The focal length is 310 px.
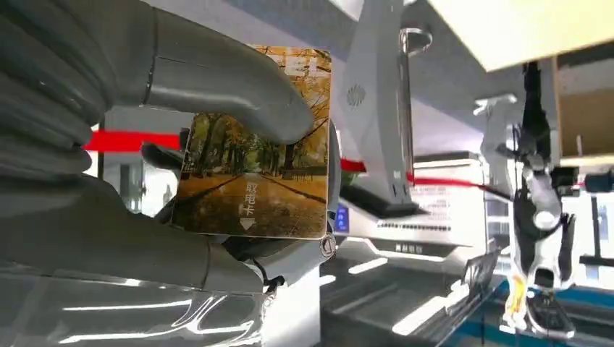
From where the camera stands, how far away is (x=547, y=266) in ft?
4.109

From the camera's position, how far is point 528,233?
1.313 m

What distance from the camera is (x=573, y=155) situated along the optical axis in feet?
5.367

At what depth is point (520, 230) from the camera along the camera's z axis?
1.349 metres

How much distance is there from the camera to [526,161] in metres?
1.318

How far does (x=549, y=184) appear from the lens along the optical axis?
1.262 m

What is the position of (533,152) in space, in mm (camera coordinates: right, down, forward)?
(959, -97, 1317)

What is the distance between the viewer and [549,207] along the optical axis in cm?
124.1

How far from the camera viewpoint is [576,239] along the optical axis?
127.0cm

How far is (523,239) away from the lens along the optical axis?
52.69 inches

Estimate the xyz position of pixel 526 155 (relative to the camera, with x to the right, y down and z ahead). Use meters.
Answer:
(0.935, -0.088, 1.324)
